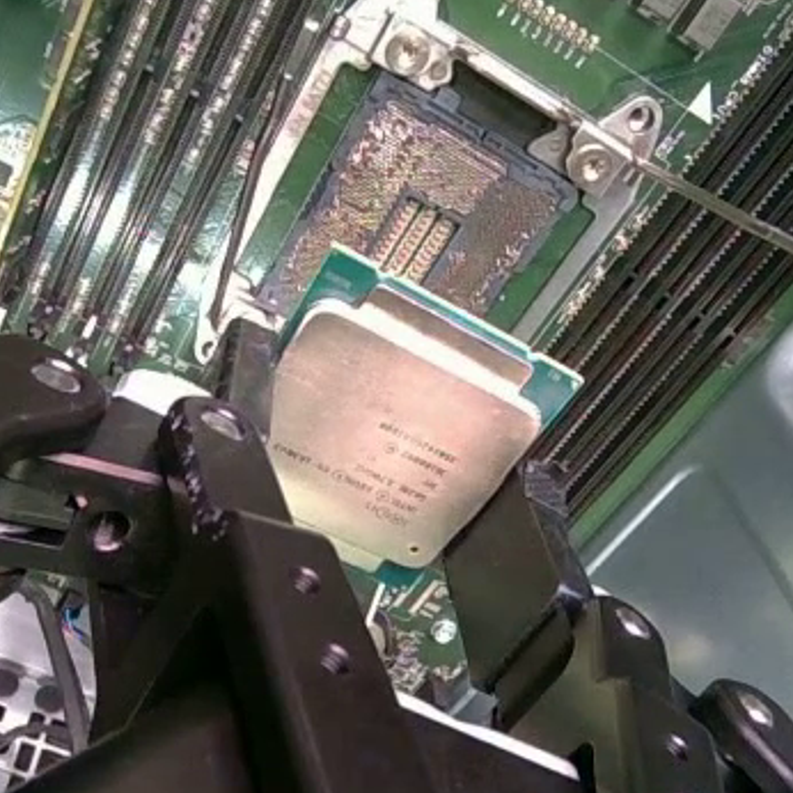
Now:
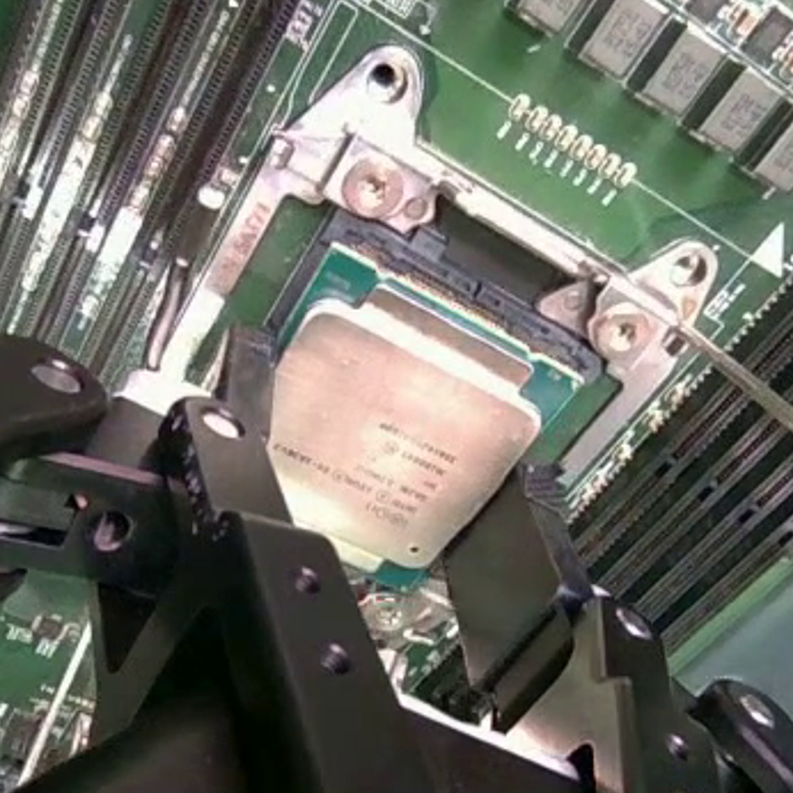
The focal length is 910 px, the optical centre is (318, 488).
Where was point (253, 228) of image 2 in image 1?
[318, 89]
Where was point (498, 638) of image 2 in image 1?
on the gripper
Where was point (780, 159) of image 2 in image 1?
[701, 24]
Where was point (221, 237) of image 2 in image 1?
[293, 98]
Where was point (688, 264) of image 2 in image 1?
[641, 114]
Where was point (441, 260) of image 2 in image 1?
[456, 112]
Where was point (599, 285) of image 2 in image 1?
[574, 128]
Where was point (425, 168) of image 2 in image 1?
[444, 37]
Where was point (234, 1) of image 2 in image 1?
out of view
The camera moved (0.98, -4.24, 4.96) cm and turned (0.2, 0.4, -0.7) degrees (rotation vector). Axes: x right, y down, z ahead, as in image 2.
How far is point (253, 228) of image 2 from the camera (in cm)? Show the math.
Same point in image 1: (318, 89)
Lens distortion: small
Corrected for the turn = (318, 89) rotated by (-0.2, -0.4, 0.7) degrees = (316, 93)
Disparity in y = 93 − 228 = -135 px
Pixels from centre = 93 − 488 = -395 px
Depth = (focal length × move down − pixels from centre × move ahead) / disparity = (910 × (-4.24) − (-395) × 4.96) / (-135) = (-3858.4 − (-1959.2)) / (-135) = -1899.2 / (-135) = 14.1 cm
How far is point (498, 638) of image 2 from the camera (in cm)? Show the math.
Same point in image 1: it moves with the camera, so can't triangulate
Estimated depth ≈ 13.7 cm
